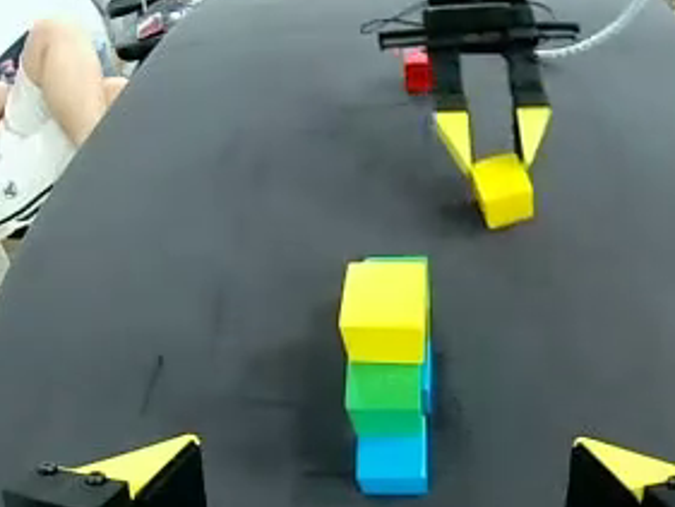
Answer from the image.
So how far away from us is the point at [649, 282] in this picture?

It's about 271mm away.

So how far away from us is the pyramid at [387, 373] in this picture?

It's about 199mm away.

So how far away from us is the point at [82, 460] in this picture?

It's about 254mm away.

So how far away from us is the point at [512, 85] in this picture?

It's about 298mm away.

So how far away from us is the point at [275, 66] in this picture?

It's about 506mm away.

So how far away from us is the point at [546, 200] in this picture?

It's about 328mm away.

